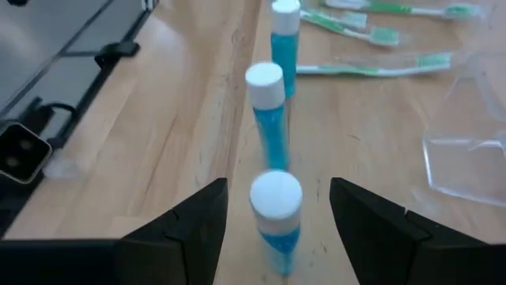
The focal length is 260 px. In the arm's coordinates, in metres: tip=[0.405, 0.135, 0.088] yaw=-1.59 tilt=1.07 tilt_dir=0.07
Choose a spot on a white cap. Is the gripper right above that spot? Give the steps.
White cap: at (264, 72)
Where the gripper would land: (279, 186)
Gap right in the picture ≈ -0.003 m
Gap up in the picture ≈ 0.073 m
Picture right, in the arm's axes = (cos(yaw), sin(yaw)) = (cos(-1.59), sin(-1.59)) = (-0.019, -1.000)
Picture up, in the arm's axes = (-sin(yaw), cos(yaw)) = (1.000, -0.019)
Move = gap right × picture right + gap up × picture up = -0.003 × (-0.019, -1.000) + 0.073 × (1.000, -0.019) = (0.073, 0.002) m
Goal = tip + move = (0.405, 0.135) + (0.073, 0.002) = (0.478, 0.137) m
Length of the move = √(0.073² + 0.002²) = 0.073 m
Lined up (within 0.02 m)? 0.073 ≥ 0.02, so no
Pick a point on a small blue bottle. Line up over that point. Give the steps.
Small blue bottle: at (283, 36)
Where the gripper would land: (279, 186)
Gap right in the picture ≈ 0.011 m
Gap up in the picture ≈ 0.143 m
Picture right, in the arm's axes = (cos(yaw), sin(yaw)) = (cos(-1.59), sin(-1.59)) = (-0.019, -1.000)
Picture up, in the arm's axes = (-sin(yaw), cos(yaw)) = (1.000, -0.019)
Move = gap right × picture right + gap up × picture up = 0.011 × (-0.019, -1.000) + 0.143 × (1.000, -0.019) = (0.143, -0.014) m
Goal = tip + move = (0.405, 0.135) + (0.143, -0.014) = (0.548, 0.121) m
Length of the move = √(0.143² + (-0.014)²) = 0.144 m
Lined up already (within 0.02 m)? 0.144 ≥ 0.02, so no
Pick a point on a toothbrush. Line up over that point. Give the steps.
Toothbrush: at (459, 11)
Where the gripper would land: (279, 186)
Gap right in the picture ≈ 0.219 m
Gap up in the picture ≈ 0.250 m
Picture right, in the arm's axes = (cos(yaw), sin(yaw)) = (cos(-1.59), sin(-1.59)) = (-0.019, -1.000)
Picture up, in the arm's axes = (-sin(yaw), cos(yaw)) = (1.000, -0.019)
Move = gap right × picture right + gap up × picture up = 0.219 × (-0.019, -1.000) + 0.250 × (1.000, -0.019) = (0.246, -0.224) m
Goal = tip + move = (0.405, 0.135) + (0.246, -0.224) = (0.651, -0.089) m
Length of the move = √(0.246² + (-0.224)²) = 0.333 m
Lined up already (within 0.02 m)? 0.333 ≥ 0.02, so no
